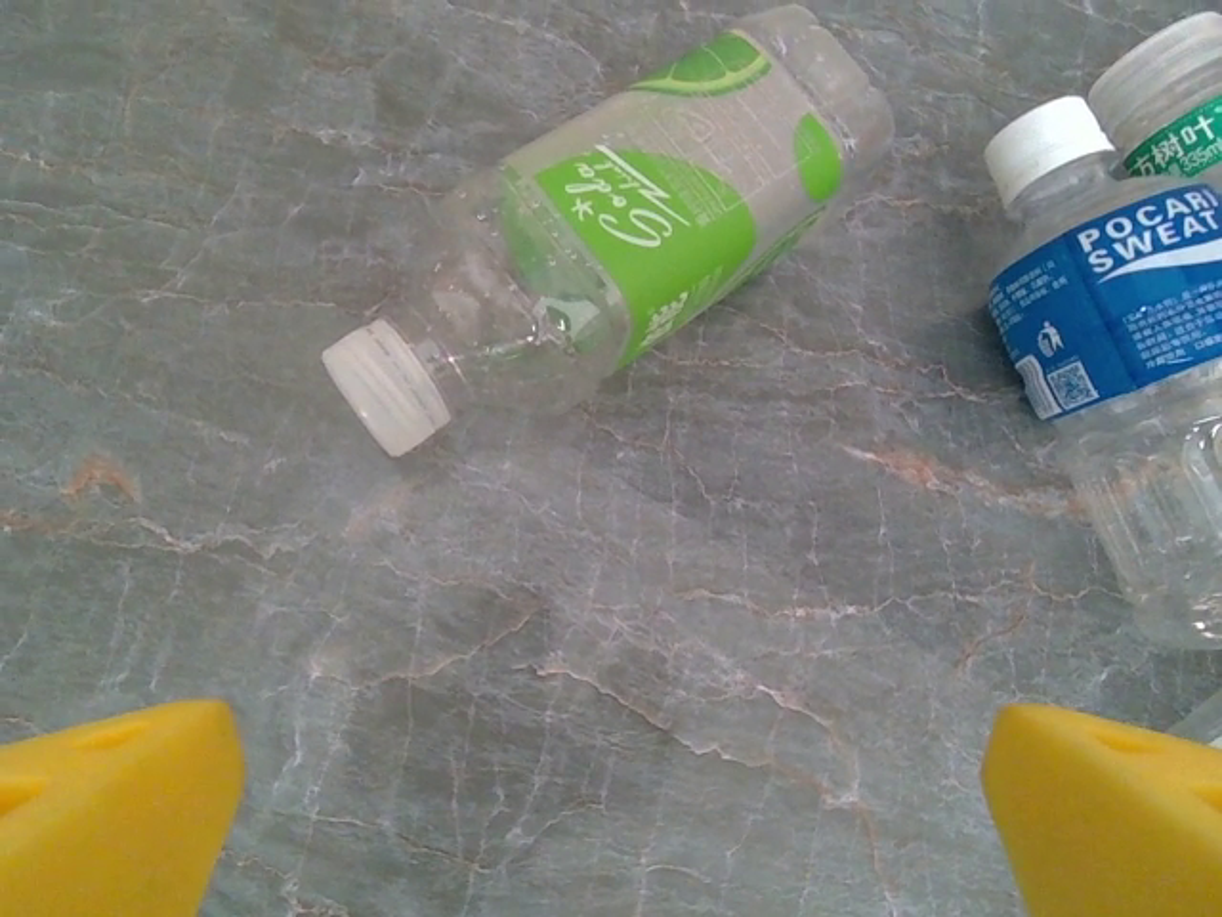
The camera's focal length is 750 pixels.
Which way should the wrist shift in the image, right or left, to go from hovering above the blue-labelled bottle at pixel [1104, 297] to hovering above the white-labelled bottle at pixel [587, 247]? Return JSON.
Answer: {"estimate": "left"}
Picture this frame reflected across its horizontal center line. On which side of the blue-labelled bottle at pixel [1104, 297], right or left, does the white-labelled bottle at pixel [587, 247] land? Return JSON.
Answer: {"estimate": "left"}
